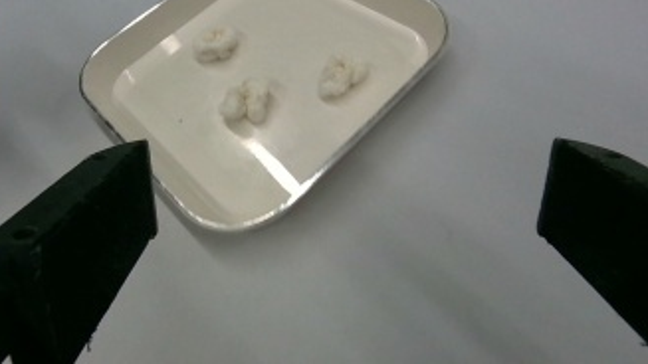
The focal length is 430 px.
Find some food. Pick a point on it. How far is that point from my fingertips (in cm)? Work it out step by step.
Where the fingertips would meet: pixel (340, 151), depth ~ 11.2 cm
Food: pixel (343, 74), depth ~ 20.7 cm
Ahead = object depth - fingertip depth = 20.7 - 11.2 = 9.5 cm
Right of the fingertips ~ 0.9 cm
Down from the fingertips ~ -3.2 cm
Total distance = sqrt(ahead**2 + right**2 + down**2) = sqrt(9.5**2 + 0.9**2 + (-3.2)**2) = 10.1 cm
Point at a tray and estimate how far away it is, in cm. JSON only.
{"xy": [312, 12], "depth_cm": 24.3}
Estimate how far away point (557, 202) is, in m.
0.090
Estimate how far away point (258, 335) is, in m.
0.153
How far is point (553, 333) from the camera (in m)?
0.137
